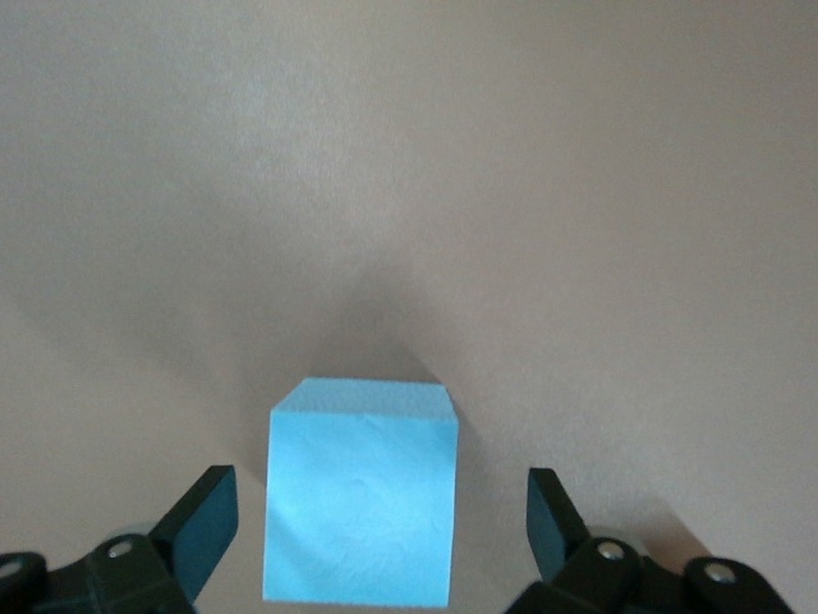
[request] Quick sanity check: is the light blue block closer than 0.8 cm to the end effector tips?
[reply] no
